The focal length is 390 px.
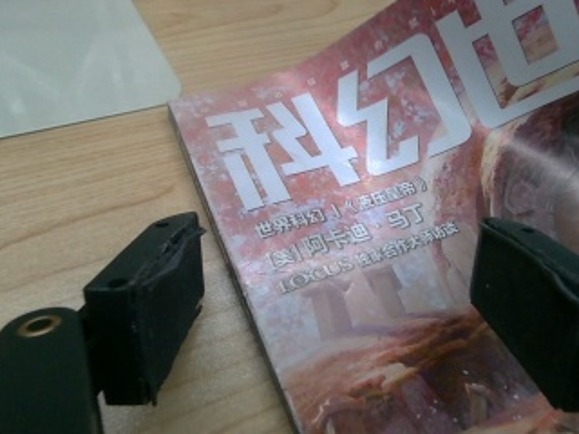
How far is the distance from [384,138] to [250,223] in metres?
0.06

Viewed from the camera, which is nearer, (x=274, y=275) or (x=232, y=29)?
(x=274, y=275)

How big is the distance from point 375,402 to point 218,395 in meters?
0.04

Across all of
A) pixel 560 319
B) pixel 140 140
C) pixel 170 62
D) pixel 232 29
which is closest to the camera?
pixel 560 319

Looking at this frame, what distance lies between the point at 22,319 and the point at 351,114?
11.9 centimetres

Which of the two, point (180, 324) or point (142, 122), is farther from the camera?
point (142, 122)

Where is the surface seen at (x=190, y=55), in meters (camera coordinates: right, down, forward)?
(-0.041, -0.067, 0.163)

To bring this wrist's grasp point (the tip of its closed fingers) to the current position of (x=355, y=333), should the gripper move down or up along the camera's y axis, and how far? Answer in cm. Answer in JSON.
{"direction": "down", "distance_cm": 2.3}

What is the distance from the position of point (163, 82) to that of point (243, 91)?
0.099ft

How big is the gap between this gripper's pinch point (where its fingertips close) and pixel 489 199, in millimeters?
54

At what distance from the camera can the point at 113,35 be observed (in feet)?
0.53

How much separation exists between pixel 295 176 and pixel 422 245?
0.04 metres

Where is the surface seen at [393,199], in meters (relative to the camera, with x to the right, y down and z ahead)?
(0.034, -0.006, 0.129)

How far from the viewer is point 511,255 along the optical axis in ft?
0.26

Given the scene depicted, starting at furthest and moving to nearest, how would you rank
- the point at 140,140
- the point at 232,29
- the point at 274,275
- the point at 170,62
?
the point at 232,29, the point at 170,62, the point at 140,140, the point at 274,275

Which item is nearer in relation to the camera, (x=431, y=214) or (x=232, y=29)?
(x=431, y=214)

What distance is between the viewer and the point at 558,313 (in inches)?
2.56

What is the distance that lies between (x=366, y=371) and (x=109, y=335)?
0.201 ft

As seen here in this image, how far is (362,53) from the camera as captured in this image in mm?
148

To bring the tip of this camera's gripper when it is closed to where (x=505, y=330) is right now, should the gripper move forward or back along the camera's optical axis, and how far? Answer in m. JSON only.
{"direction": "back", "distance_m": 0.034}

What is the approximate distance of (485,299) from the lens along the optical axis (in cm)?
8.6

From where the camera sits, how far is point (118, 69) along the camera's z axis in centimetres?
14.9

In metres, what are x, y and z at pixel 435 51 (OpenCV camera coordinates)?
(0.051, -0.058, 0.136)

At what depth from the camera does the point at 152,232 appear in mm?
83

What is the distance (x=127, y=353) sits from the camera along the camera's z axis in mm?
64

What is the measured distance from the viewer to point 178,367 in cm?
9.3

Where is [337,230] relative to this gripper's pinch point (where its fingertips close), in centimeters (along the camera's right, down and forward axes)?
(0.2, -0.4, 0.6)
